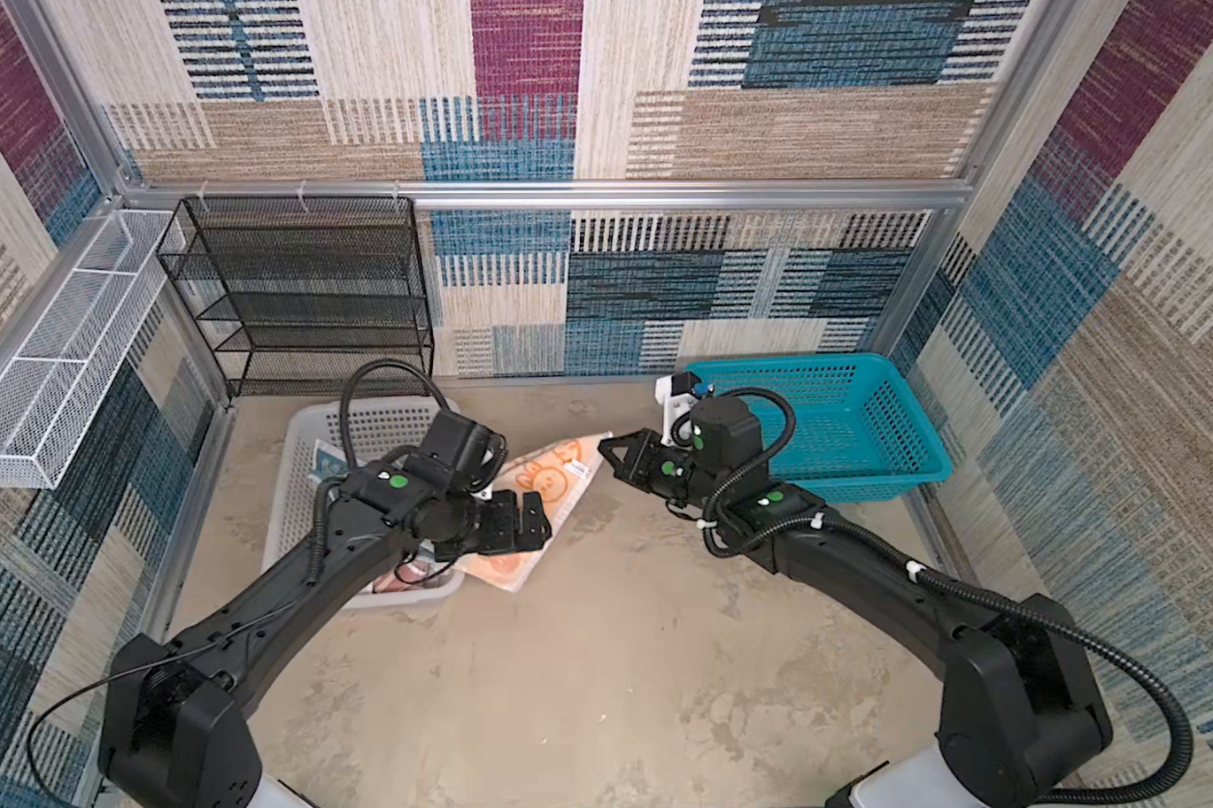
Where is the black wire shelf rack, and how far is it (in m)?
(329, 301), 1.130 m
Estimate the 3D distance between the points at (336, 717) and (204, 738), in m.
0.488
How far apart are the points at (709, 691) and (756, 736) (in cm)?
7.4
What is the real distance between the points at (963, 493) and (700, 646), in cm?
47.9
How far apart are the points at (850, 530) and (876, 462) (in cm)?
59.5
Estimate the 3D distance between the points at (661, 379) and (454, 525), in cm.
31.7
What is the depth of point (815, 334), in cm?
120.3
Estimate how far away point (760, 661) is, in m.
0.900
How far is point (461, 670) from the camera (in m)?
0.893
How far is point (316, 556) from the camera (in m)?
0.512
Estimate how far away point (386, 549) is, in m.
0.552
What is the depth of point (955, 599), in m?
0.493
